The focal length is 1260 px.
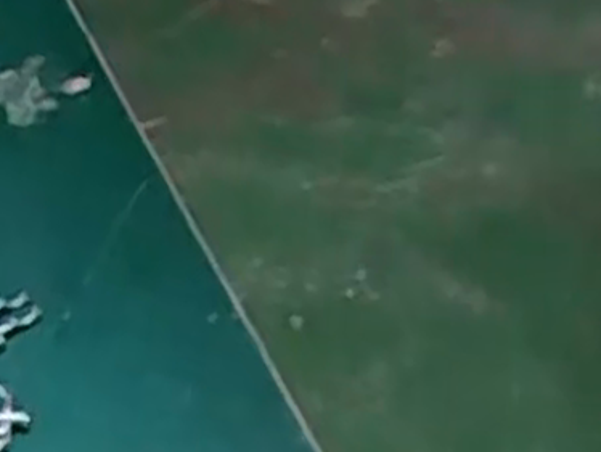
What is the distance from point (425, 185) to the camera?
4.733 feet

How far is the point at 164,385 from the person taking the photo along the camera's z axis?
381 millimetres

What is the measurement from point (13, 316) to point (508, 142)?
112.6 cm

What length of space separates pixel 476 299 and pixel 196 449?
1.02m

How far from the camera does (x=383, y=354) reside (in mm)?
1220

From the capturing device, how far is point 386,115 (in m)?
1.54

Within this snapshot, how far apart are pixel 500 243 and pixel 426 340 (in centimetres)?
25.8

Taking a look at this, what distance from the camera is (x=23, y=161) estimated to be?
440mm

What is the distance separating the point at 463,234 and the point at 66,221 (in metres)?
1.04

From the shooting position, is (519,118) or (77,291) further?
(519,118)

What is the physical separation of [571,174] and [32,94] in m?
1.13

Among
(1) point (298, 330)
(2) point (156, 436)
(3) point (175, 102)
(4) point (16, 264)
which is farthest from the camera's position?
(3) point (175, 102)

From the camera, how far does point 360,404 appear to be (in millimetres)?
1180

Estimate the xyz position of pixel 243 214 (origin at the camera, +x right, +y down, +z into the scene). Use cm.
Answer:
(-6.1, -1.2, 134.0)

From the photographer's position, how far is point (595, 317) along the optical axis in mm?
1215

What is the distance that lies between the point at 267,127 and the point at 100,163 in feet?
3.32

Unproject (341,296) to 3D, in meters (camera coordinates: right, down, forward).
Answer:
(0.042, 0.073, 1.316)

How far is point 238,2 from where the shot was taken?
1637 millimetres

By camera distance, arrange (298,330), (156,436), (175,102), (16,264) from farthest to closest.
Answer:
1. (175,102)
2. (298,330)
3. (16,264)
4. (156,436)

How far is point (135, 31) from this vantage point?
4.866 ft

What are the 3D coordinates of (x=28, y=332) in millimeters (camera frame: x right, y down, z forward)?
(-85, 33, 387)

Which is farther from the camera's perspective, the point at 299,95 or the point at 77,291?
the point at 299,95

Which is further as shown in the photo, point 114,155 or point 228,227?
point 228,227
